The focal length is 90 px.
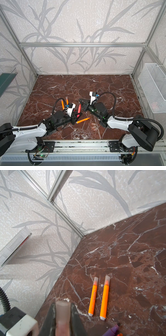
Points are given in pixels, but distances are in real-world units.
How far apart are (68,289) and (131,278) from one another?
0.954 feet

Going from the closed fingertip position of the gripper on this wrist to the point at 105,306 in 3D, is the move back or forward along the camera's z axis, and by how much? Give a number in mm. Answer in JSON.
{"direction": "forward", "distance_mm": 209}

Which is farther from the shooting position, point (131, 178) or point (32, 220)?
point (32, 220)

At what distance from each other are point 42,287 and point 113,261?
1.670 feet

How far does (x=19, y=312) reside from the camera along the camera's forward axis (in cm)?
11.2

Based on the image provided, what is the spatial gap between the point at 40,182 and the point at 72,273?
2.061 feet

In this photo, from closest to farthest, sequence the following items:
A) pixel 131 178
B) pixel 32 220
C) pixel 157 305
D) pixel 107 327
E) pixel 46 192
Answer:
1. pixel 157 305
2. pixel 107 327
3. pixel 131 178
4. pixel 32 220
5. pixel 46 192

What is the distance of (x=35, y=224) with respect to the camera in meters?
0.63

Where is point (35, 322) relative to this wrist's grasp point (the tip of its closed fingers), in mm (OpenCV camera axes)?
(-36, 31, 16)

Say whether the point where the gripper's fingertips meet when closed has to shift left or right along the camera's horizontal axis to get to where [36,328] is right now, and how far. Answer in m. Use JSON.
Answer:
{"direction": "left", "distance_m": 0.036}

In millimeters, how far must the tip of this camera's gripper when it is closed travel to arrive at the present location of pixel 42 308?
565

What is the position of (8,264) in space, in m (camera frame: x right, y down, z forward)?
(-0.474, 0.070, 0.509)

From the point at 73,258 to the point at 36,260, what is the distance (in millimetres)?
272

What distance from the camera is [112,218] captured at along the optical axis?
62.6cm

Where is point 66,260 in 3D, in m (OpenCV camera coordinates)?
(-0.140, 0.056, 0.769)

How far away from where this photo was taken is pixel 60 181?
526 mm

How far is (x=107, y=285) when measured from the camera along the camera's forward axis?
0.34 m

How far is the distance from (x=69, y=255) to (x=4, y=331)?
704 mm

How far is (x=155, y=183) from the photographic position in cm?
43.8

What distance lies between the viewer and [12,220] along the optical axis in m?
0.54

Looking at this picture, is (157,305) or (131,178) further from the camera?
(131,178)

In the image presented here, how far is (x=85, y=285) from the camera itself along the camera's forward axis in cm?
42.6

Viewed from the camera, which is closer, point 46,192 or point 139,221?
point 139,221

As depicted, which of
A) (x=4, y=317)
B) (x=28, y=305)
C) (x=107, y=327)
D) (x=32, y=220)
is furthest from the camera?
(x=32, y=220)

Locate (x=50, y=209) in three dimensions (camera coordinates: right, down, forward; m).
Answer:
(-0.261, -0.326, 0.714)

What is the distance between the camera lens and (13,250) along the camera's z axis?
0.45m

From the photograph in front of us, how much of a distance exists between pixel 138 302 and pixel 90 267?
245 mm
